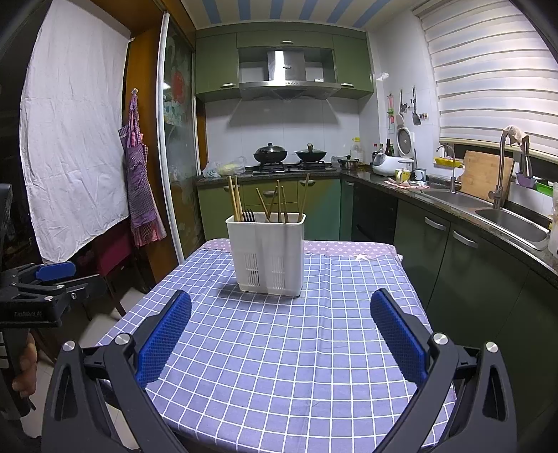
[request] I'd like the distance from the camera to the white utensil holder at pixel [267, 251].
[reply] The camera sees the white utensil holder at pixel [267, 251] at a depth of 40.0 centimeters.
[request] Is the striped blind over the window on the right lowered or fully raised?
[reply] The blind is lowered over much of the window.
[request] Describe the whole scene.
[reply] This is a kitchen with green cabinets, a dark counter and a table covered in a white cloth with a blue grid. A white container holding several upright utensils stands on the table, and two dark pans sit on the stove behind it. A sink is on the right, and a white sheet hangs on the left.
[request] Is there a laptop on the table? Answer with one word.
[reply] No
